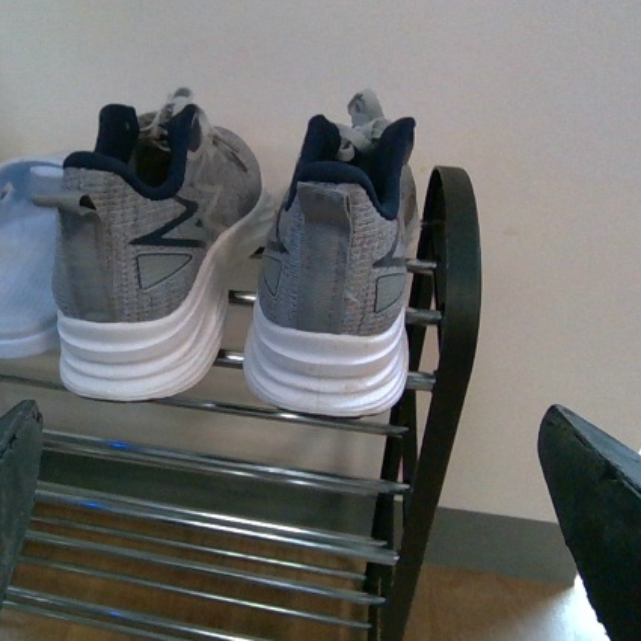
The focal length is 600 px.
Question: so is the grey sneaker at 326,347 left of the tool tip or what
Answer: no

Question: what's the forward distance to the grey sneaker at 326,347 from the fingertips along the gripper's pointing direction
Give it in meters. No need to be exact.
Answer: approx. 0.15 m

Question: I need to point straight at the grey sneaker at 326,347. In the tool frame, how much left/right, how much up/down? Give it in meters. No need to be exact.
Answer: right 0.03 m and down 0.10 m

